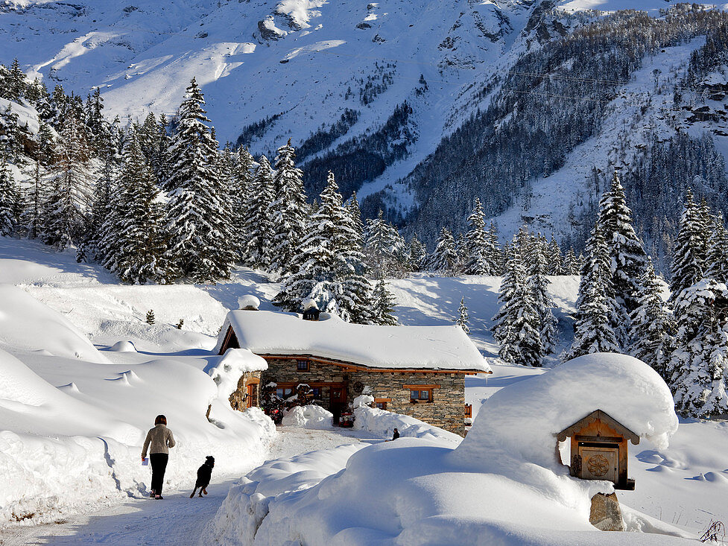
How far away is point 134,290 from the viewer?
35.2 meters

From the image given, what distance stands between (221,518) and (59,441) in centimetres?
282

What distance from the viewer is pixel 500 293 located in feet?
164

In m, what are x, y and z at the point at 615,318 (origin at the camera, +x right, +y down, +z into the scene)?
(17.40, 3.15, 36.33)

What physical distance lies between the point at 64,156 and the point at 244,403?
3496 centimetres

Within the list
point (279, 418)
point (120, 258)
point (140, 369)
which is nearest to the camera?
point (140, 369)

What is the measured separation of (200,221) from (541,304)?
3031cm

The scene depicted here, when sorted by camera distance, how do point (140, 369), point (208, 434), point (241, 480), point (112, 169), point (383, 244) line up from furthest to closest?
point (383, 244) > point (112, 169) > point (140, 369) > point (208, 434) > point (241, 480)

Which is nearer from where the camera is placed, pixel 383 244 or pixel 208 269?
pixel 208 269

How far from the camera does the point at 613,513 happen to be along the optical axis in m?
5.93

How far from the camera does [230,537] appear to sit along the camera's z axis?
652cm

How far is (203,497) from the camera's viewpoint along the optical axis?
8.95 meters

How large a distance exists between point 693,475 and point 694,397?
18.6 ft

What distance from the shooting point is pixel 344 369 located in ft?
78.2

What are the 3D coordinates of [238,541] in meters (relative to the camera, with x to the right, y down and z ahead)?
(-1.54, 3.29, 6.36)

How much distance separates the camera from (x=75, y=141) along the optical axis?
46.0 m

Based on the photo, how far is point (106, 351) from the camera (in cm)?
2270

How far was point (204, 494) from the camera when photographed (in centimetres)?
915

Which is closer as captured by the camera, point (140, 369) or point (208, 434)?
point (208, 434)

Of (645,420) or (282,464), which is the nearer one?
(645,420)

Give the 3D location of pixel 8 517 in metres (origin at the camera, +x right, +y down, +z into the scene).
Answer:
(-4.39, 3.02, 6.36)

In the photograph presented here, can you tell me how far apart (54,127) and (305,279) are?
54.6 m

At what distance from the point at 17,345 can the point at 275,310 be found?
24.6 m
